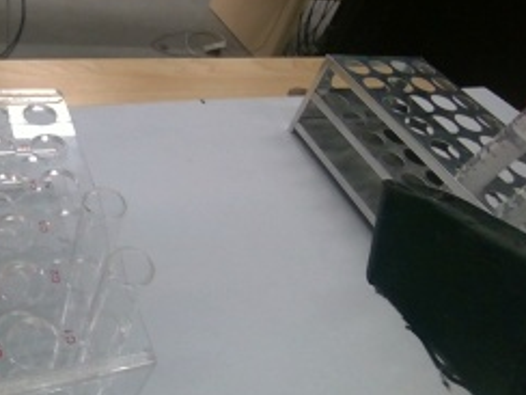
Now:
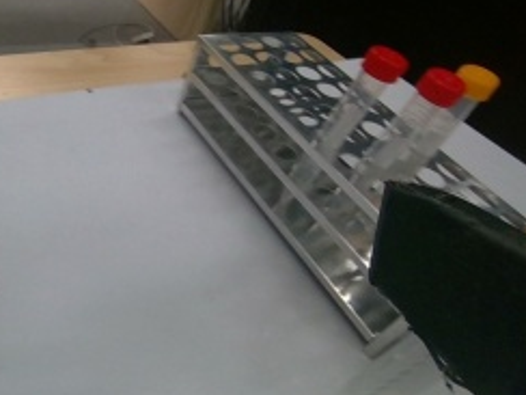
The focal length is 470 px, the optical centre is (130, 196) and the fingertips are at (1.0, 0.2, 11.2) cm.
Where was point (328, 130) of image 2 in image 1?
[474, 165]
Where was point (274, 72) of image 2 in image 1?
[407, 98]
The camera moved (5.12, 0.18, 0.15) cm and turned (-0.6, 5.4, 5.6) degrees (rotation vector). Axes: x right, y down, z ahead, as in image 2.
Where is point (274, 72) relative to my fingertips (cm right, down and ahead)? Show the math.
In image 1: (407, 98)
Lens distortion: small
With the camera's turn undone = (407, 98) rotated by (0.6, -5.4, -5.6) degrees = (341, 74)
Parallax in x = 341 - 274 = 67 px
Pixels from centre = 341 - 130 = 211 px
Depth = (focal length * move right - pixels from centre * move ahead) / parallax = (470 * 5.12 - 211 * 0.15) / 67 = (2406.4 - 31.65) / 67 = 2374.75 / 67 = 35.4 cm
Right of the camera = (x - centre x) * depth / focal length = (274 - 130) * 35.4 / 470 = 10.8 cm
Down from the camera = (y - centre y) * depth / focal length = (72 - 196) * 35.4 / 470 = -9.3 cm
From the fingertips = (right, down, depth) - fingertips = (10.8, -9.3, 35.4) - (1.0, 0.2, 11.2) = (9.8, -9.5, 24.2) cm
Between the fingers? no
